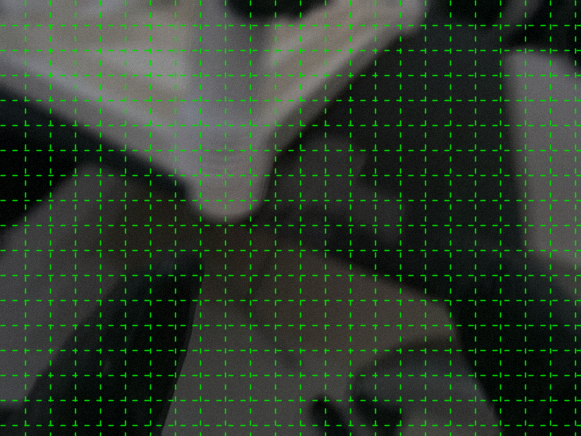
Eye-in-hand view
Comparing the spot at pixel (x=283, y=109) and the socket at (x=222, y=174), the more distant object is the spot at pixel (x=283, y=109).
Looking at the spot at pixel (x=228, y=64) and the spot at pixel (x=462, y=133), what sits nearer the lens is the spot at pixel (x=228, y=64).
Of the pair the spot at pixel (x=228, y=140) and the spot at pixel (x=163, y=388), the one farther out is the spot at pixel (x=228, y=140).
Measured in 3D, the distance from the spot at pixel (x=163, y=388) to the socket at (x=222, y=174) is 193 mm.
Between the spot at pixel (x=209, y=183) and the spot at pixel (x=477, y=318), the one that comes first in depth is the spot at pixel (x=477, y=318).
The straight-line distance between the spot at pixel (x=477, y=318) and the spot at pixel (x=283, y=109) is 285 mm.
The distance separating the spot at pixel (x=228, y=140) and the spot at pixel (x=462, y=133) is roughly 304 mm.
